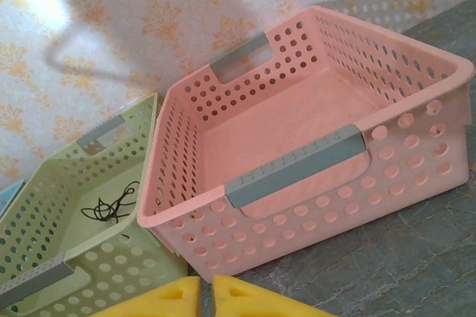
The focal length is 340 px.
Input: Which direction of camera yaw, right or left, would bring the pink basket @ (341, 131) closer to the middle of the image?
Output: Right
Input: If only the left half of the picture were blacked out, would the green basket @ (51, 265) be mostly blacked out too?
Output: Yes
